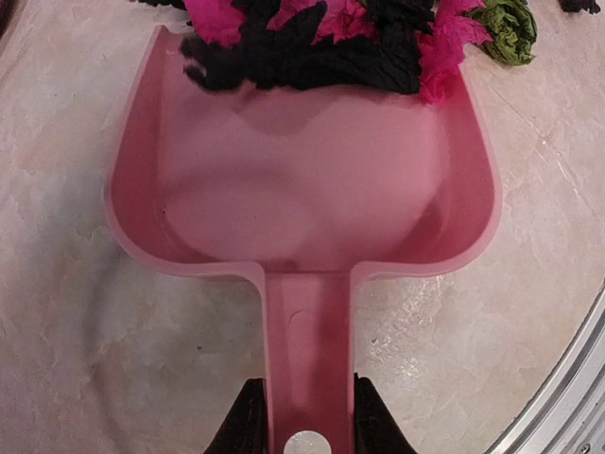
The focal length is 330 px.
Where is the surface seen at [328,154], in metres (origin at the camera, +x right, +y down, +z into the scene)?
(0.010, -0.031, 0.138)

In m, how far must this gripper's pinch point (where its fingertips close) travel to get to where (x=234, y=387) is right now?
0.057

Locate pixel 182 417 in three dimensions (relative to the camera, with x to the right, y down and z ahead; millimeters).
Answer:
(-58, 91, 136)

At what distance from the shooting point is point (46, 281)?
0.139 metres

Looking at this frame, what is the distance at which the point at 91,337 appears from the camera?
0.453 ft

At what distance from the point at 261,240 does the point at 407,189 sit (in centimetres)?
6.4

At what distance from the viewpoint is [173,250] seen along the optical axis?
120mm

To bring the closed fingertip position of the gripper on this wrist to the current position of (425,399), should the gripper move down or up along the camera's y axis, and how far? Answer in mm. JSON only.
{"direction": "down", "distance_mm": 30}

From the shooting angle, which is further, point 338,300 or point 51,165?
point 51,165

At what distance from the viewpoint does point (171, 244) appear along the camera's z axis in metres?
0.124

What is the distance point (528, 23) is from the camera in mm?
118

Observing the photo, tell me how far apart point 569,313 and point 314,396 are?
0.507 feet

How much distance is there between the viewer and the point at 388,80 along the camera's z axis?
129 mm

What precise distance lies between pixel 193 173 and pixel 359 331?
97 millimetres

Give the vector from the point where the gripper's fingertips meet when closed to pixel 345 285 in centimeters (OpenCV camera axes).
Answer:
(0.9, -3.6, -1.0)

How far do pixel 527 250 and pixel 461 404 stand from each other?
0.270ft

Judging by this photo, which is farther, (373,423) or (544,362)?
(544,362)

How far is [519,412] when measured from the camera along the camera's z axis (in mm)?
135

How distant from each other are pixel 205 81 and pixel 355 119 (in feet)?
0.231

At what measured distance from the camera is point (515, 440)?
0.134 metres

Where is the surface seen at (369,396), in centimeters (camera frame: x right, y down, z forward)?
(1.6, 4.2, 7.4)

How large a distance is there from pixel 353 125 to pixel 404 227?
0.049 metres

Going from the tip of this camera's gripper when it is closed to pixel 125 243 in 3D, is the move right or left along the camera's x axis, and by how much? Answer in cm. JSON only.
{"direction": "left", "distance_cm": 5.5}

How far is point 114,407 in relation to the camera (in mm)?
136
